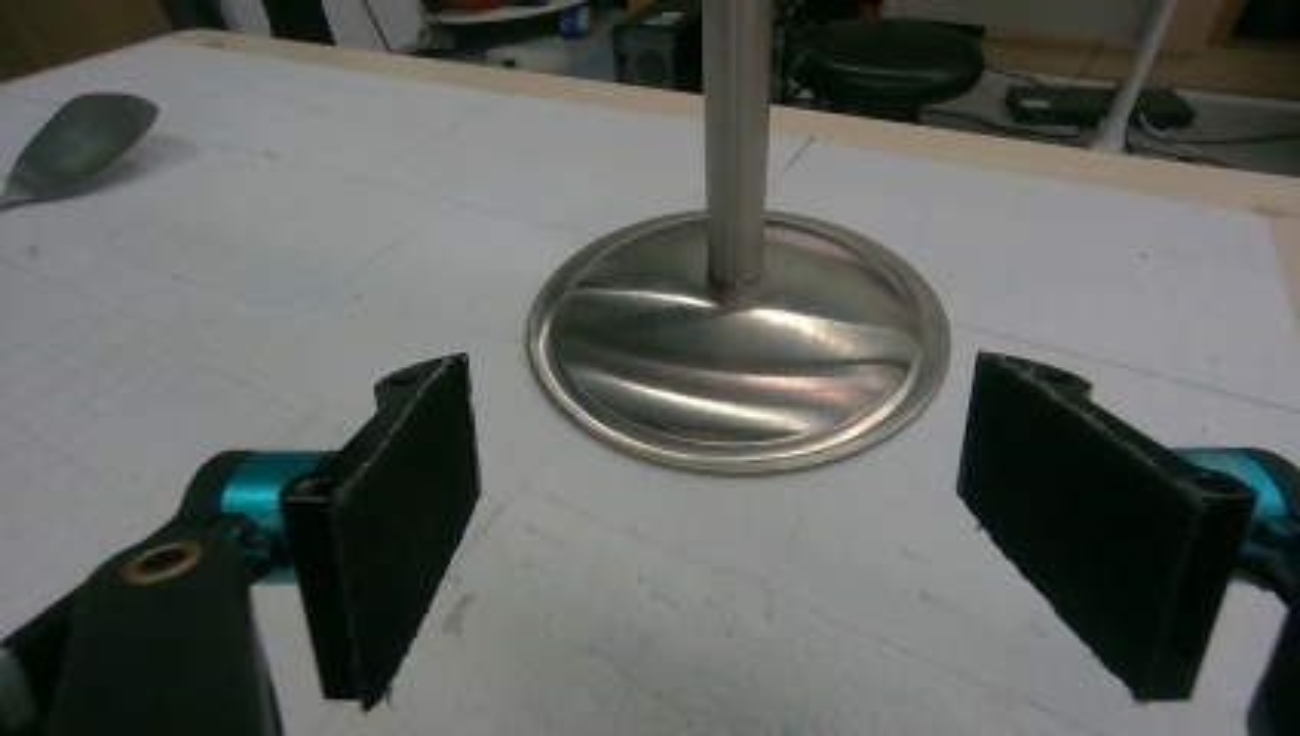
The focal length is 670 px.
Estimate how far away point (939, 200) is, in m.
0.295
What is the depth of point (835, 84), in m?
1.043
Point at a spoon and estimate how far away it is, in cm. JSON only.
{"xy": [96, 127], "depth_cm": 36.2}
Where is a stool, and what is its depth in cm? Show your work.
Pixel: (878, 69)
Opposite edges: (792, 70), (982, 70)
Size in pixels = 982 - 792 = 190 px
Physical size ≈ 28.9 cm
Distance from the camera = focal length · physical size / size in pixels = 670 · 28.9 / 190 = 101.9 cm
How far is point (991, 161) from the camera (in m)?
0.327
